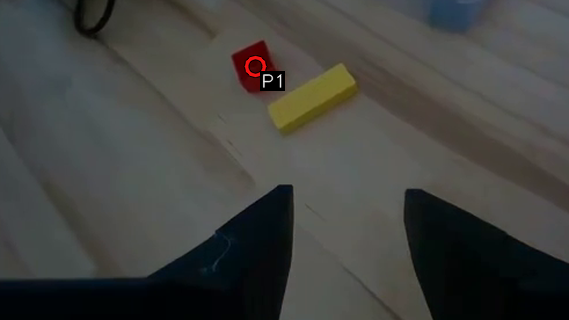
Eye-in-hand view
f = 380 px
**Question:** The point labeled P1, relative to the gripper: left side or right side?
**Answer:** Left, I think.

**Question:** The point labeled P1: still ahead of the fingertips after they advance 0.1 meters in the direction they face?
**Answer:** yes

